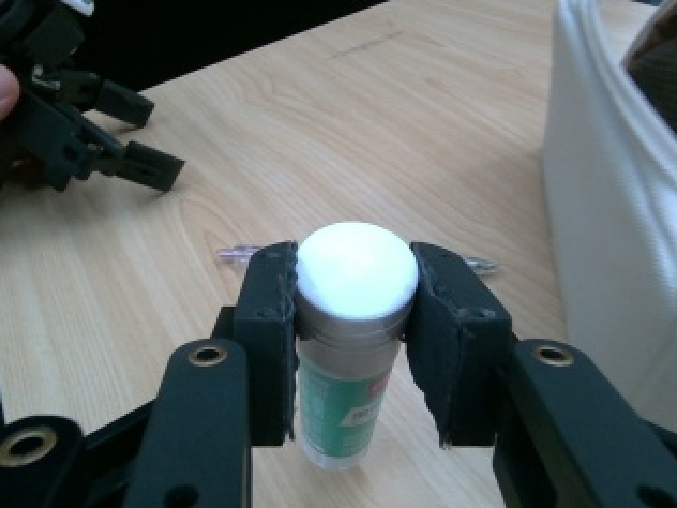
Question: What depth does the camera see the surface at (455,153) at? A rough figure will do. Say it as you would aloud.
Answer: thirty-one centimetres

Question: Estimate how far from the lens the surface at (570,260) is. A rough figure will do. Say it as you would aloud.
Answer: twenty-one centimetres

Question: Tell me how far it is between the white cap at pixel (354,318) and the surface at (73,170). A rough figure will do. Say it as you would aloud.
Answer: twenty-three centimetres

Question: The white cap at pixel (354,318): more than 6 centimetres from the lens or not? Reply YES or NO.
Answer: YES

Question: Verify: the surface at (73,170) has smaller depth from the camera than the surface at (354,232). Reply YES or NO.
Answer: NO

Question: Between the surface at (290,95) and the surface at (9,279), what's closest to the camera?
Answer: the surface at (9,279)

